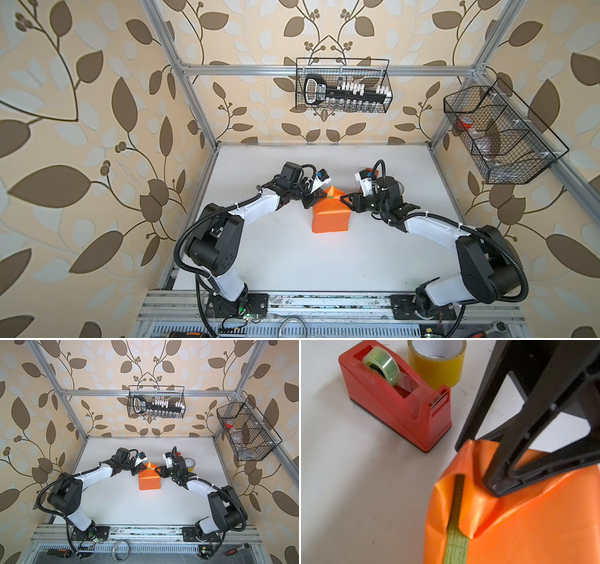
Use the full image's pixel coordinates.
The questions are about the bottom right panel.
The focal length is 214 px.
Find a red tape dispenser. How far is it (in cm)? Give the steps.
Position in the image: (395, 394)
Edges: (344, 352), (449, 429)
Apparent span = sqrt((449 - 344)^2 + (429 - 352)^2) = 130 px
Actual span: about 16.3 cm
Depth = focal length * actual span / apparent span = 214 * 16.3 / 130 = 26.8 cm
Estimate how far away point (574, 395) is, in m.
0.093
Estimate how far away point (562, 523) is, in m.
0.118
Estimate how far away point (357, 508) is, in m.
0.248
